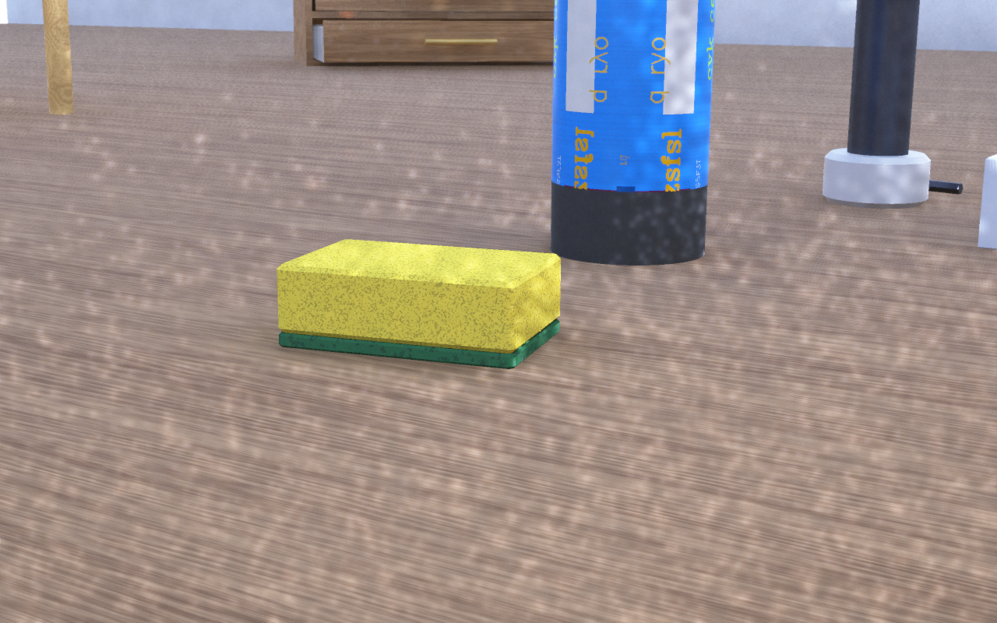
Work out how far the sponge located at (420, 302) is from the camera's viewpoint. 54.8 cm
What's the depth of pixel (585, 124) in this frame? 74.4 cm
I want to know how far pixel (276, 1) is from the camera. 485.7 cm
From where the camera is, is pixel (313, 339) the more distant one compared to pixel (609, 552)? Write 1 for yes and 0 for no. 1
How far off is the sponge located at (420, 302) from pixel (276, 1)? 450.5 cm
